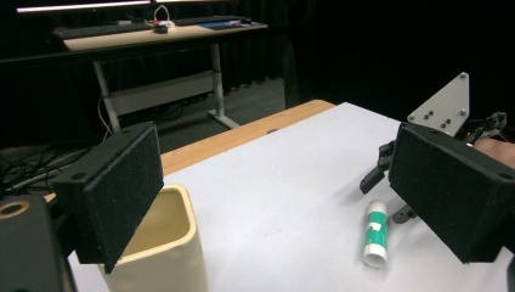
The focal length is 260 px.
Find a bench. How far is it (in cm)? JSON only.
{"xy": [279, 183], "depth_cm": 43.8}
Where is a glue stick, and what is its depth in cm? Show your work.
Location: (375, 234)
Endpoints: (366, 234), (387, 235)
Span in the image = √((387 − 366)² + (235 − 234)²) = 21 px
True span ≈ 2.4 cm
Distance from the camera = focal length × true span ÷ span in the image = 260 × 2.4 ÷ 21 = 29.7 cm
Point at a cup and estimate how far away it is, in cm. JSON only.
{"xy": [160, 250], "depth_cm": 20.4}
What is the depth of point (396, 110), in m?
1.039
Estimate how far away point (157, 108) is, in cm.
215.5
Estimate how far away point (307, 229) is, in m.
0.355
